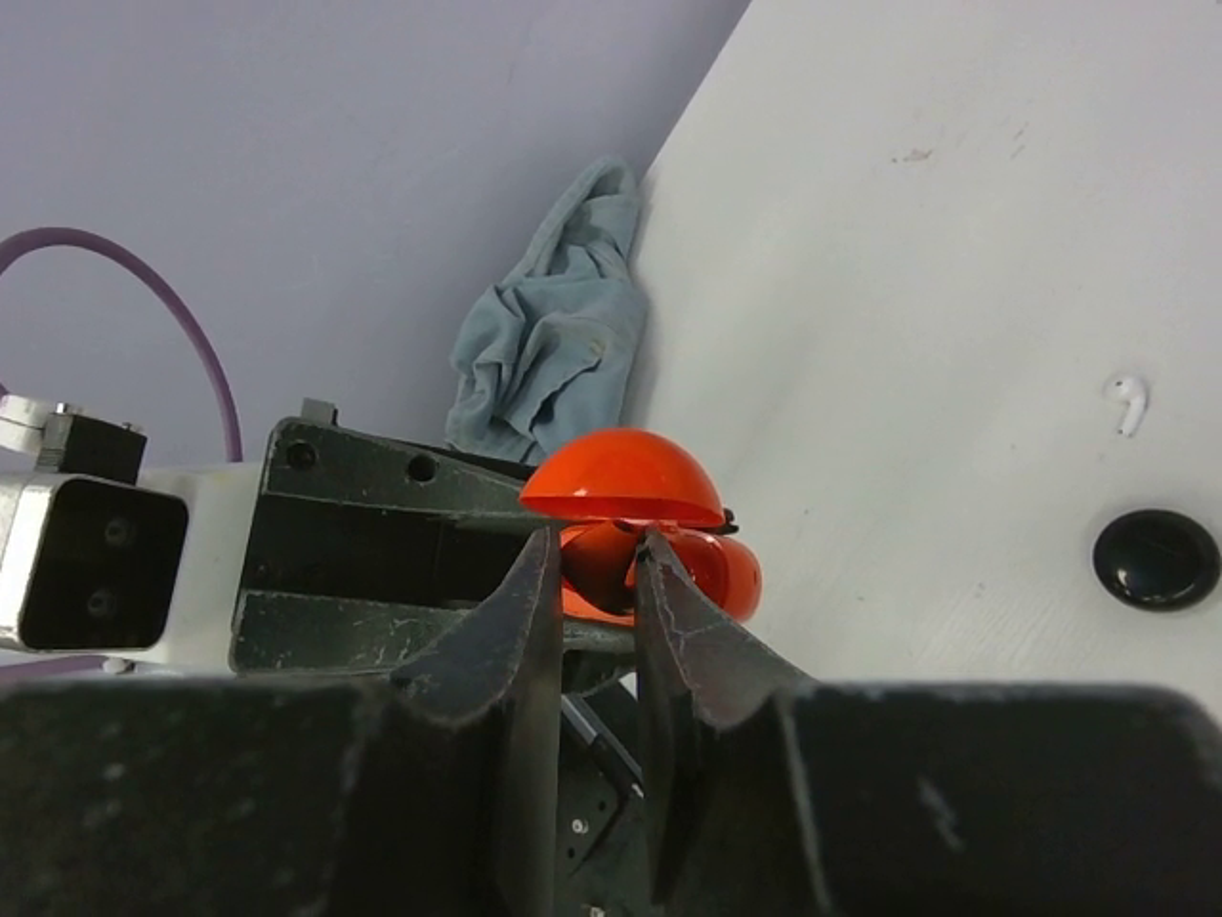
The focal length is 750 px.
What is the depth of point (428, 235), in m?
0.673
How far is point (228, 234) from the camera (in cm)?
58.0
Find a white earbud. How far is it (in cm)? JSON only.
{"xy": [1127, 390], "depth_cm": 38.7}
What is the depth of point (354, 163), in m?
0.611
